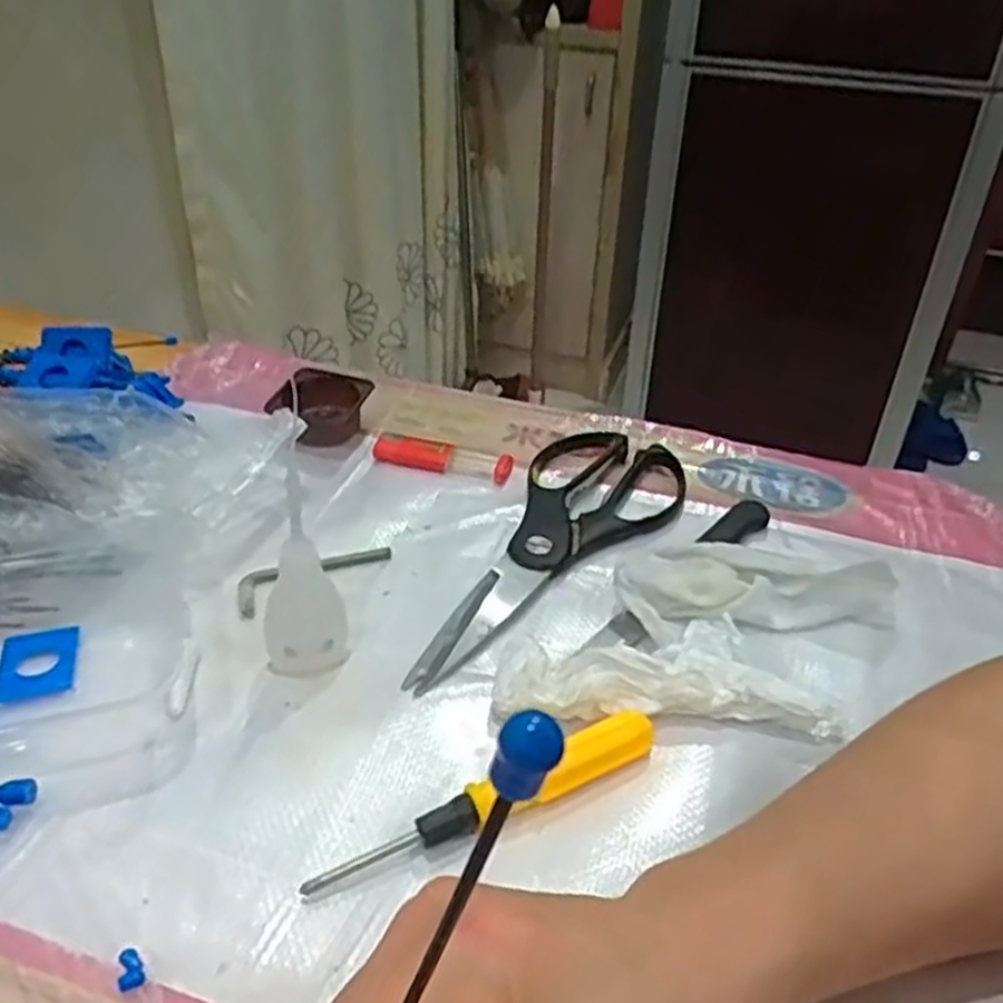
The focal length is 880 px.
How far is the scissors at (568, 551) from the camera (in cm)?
45.2
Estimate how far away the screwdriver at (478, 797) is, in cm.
33.5
